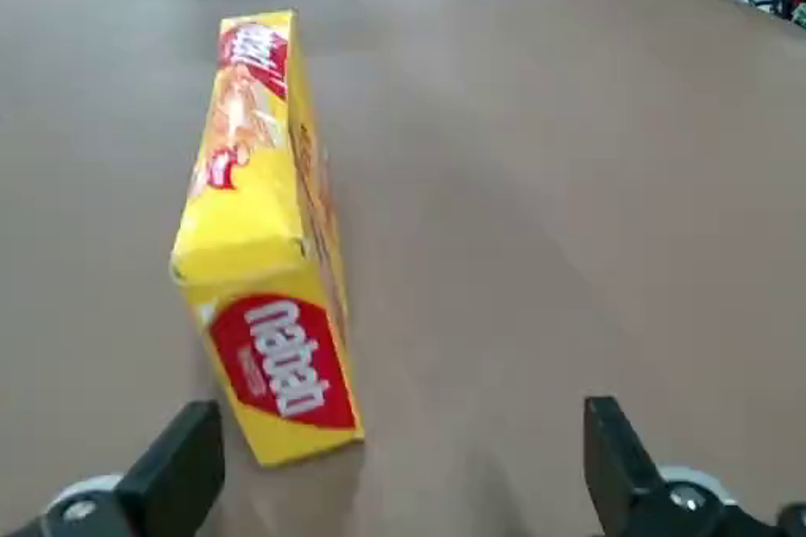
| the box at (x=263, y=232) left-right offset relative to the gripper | left by 4 centimeters |
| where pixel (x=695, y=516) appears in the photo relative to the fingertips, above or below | below |
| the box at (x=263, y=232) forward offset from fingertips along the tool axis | 1 centimeter |
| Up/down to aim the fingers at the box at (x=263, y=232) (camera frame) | up |
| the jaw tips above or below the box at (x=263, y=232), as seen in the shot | below |
